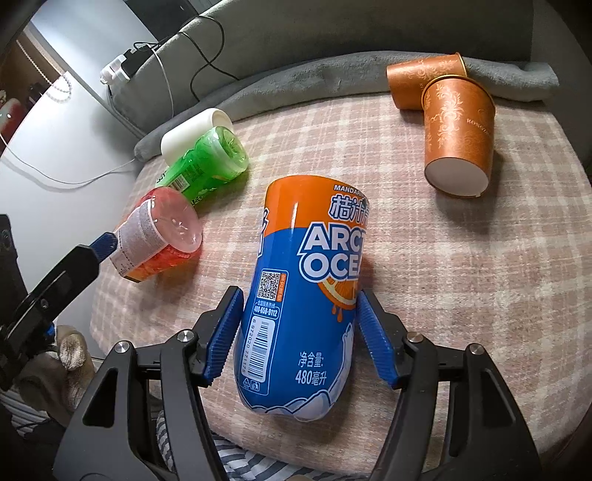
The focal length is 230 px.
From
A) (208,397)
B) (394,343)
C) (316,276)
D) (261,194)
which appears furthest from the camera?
(261,194)

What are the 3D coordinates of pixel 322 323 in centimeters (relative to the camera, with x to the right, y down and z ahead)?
(1.1, 3.9, 9.3)

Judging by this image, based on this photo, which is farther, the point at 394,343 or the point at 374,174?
the point at 374,174

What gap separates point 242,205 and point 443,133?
0.204 metres

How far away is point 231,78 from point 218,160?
205 mm

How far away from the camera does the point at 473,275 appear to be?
12.1 centimetres

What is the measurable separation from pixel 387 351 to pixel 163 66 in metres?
0.495

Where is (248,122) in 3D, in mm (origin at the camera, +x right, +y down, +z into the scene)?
(-78, -176, 325)

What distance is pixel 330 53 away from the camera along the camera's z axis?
0.814 feet

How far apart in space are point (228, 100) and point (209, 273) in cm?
27.5

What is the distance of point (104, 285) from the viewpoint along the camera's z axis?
0.317m

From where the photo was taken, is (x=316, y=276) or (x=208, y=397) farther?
(x=208, y=397)

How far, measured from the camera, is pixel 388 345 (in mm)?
72

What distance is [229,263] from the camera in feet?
0.697

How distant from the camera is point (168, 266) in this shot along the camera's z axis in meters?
0.210

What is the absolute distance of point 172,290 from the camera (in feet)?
0.750

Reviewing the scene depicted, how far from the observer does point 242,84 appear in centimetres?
30.5

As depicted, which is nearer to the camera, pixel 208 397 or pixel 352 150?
pixel 208 397

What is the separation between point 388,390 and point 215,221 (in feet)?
0.772

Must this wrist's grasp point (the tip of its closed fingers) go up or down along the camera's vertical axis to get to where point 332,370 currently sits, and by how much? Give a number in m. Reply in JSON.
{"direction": "down", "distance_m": 0.025}

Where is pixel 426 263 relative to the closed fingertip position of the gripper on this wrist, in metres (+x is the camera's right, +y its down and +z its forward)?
(0.090, -0.016, 0.011)

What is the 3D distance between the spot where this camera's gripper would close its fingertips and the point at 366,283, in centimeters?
5.3

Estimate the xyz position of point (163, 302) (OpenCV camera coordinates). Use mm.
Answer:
(-158, 81, 228)

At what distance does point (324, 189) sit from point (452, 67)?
189 mm

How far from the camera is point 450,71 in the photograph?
5.26 inches

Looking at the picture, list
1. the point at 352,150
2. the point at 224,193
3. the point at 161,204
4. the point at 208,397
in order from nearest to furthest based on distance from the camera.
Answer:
the point at 208,397 < the point at 161,204 < the point at 352,150 < the point at 224,193

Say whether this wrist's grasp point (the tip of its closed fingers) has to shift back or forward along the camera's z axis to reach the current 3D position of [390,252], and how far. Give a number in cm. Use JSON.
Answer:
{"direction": "forward", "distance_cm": 2.7}
